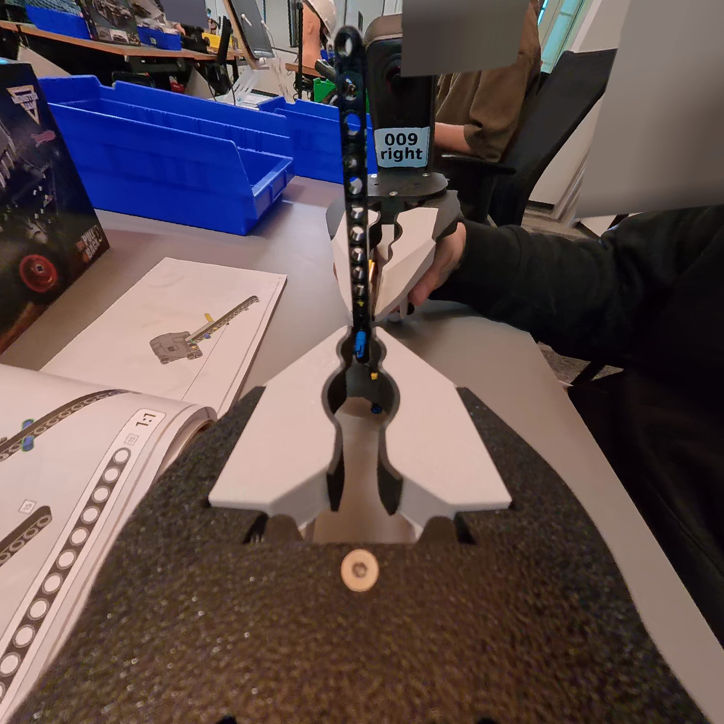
the surface at (524, 92) camera depth: 35.5 inches
d_depth(the surface at (13, 294), the surface at (265, 544)): 6.3 inches
the surface at (198, 389) camera range: 8.3 inches
estimated depth of the surface at (275, 62): 37.9 inches
